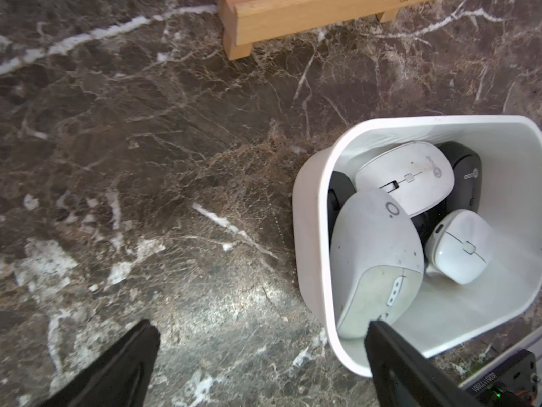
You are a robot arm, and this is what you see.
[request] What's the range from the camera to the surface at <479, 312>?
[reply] The camera is 8.4 inches from the surface at <479, 312>.
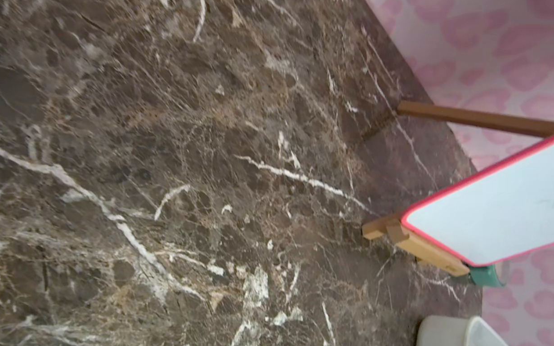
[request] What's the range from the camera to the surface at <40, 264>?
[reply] The camera is 6.1 inches from the surface at <40, 264>.
